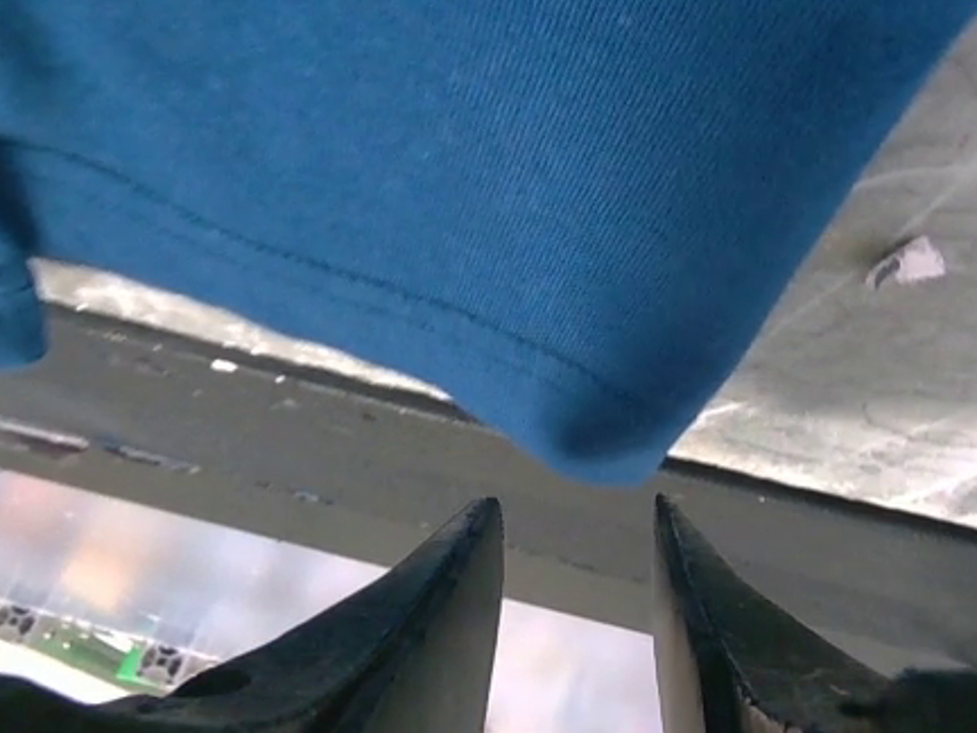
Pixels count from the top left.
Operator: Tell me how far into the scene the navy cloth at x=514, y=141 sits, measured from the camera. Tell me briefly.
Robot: Close to 10.7 cm.
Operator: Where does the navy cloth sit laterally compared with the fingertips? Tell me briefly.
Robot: Roughly 0.6 cm left for the navy cloth.
